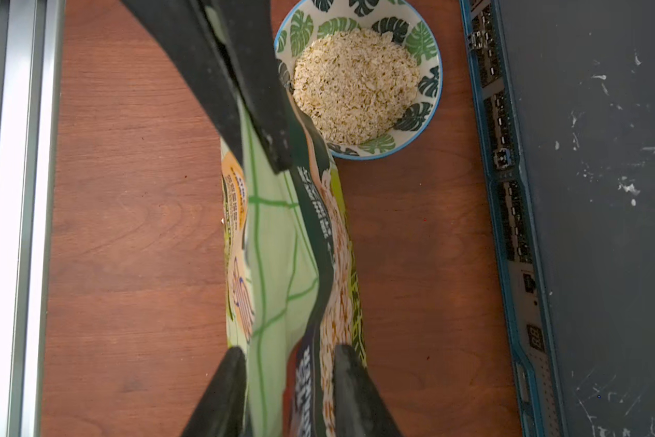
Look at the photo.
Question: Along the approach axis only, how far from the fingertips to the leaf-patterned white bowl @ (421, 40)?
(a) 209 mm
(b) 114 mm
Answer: a

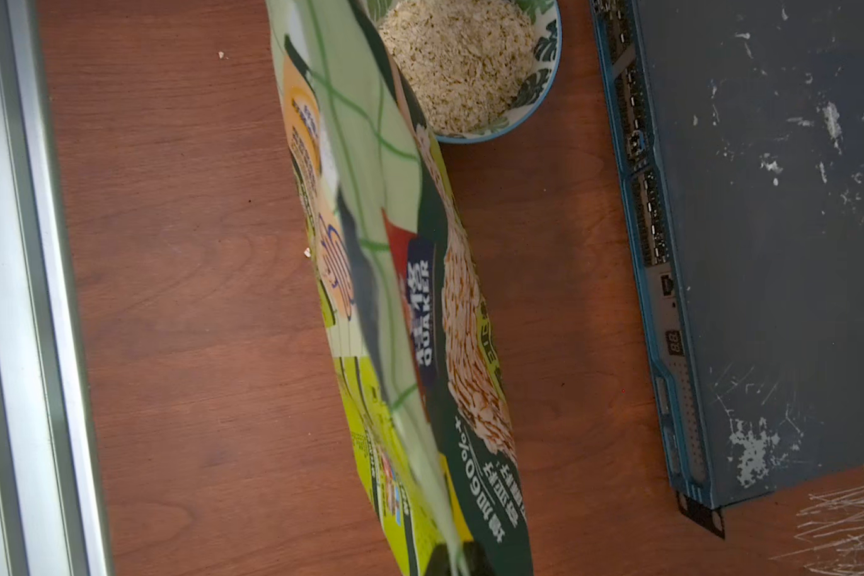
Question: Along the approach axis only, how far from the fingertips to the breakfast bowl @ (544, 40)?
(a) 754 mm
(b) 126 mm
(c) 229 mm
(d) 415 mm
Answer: c

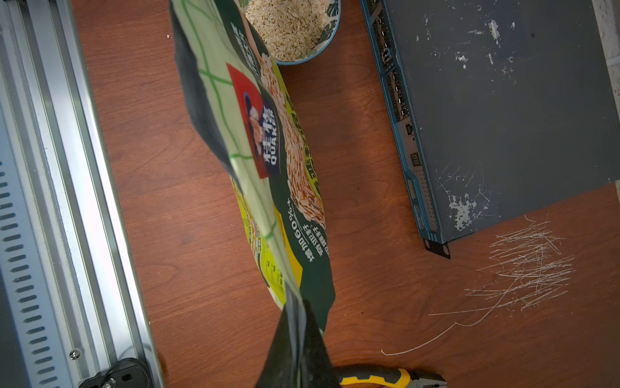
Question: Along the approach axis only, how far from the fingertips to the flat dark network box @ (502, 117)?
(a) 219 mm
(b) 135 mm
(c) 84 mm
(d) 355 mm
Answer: a

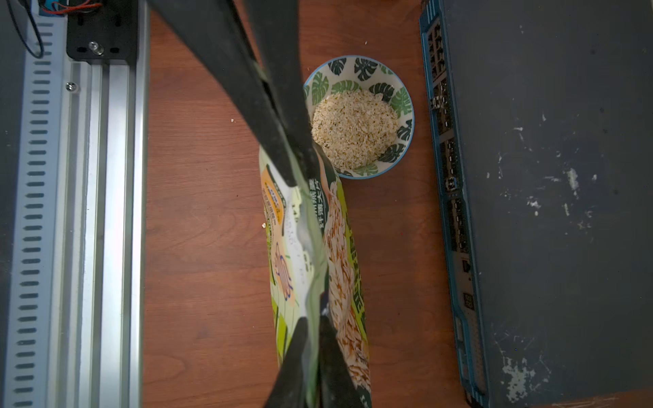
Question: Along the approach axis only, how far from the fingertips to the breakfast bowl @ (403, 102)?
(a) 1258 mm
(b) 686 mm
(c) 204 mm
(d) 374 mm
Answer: c

